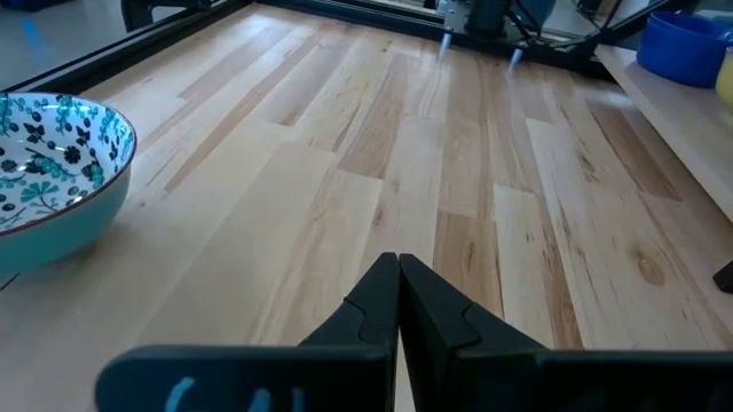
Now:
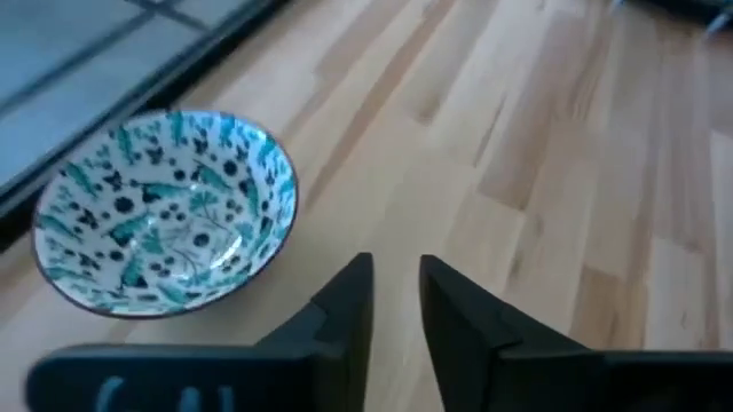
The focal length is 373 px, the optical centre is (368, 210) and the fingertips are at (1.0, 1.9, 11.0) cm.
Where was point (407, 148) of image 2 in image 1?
[270, 143]
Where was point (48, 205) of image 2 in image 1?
out of view
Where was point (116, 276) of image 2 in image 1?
out of view
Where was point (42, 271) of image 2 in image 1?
out of view
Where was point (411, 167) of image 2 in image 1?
[274, 156]
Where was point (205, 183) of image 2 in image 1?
[42, 173]
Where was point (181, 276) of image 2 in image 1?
out of view
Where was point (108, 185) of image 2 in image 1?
out of view
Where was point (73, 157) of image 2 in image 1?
out of view
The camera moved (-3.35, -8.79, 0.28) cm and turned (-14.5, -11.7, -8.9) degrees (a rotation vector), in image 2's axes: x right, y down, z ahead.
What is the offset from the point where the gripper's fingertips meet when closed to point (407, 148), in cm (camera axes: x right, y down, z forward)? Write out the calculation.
In image 1: (270, 143)
Lens distortion: small
Without the rotation = (270, 143) rotated by (14.5, 11.7, 8.9) degrees = (363, 33)
Shift in y = 33 − 148 = -115 px
Pixels from centre = 33 − 210 = -177 px
Depth = (focal length × move down − pixels from centre × move ahead) / shift = (373 × (-8.79) − (-177) × 0.28) / (-115) = (-3278.67 − (-49.56)) / (-115) = -3229.11 / (-115) = 28.1 cm
Right of the camera = (x − centre x) × depth / focal length = (407 − 368) × 28.1 / 373 = 2.9 cm
Down from the camera = (y − centre y) × depth / focal length = (148 − 210) × 28.1 / 373 = -4.7 cm
From the fingertips = (right, down, depth) − fingertips = (2.9, -4.7, 28.1) − (1.0, 1.9, 11.0) = (1.9, -6.6, 17.1) cm
Between the fingers? no
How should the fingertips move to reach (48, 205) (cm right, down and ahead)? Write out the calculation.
In image 1: out of view, so can't triangulate
Depth ≈ 17.5 cm
Right of the camera ≈ -15.3 cm
Down from the camera ≈ -0.2 cm
From the fingertips = (right, down, depth) − fingertips = (-15.3, -0.2, 17.5) − (1.0, 1.9, 11.0) = (-16.3, -2.1, 6.5) cm
Between the fingers? no
